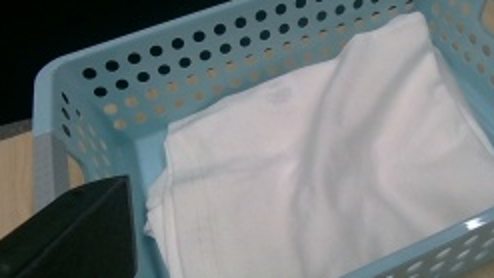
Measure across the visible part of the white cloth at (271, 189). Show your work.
Actual size ~ 22.3 cm
Opposite edges: (159, 241), (465, 102)
Apparent size = sqrt((465 - 159)**2 + (241 - 102)**2) = 336 px
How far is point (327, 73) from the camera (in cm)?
32.4
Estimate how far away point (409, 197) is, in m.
0.26
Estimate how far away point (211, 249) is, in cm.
24.5
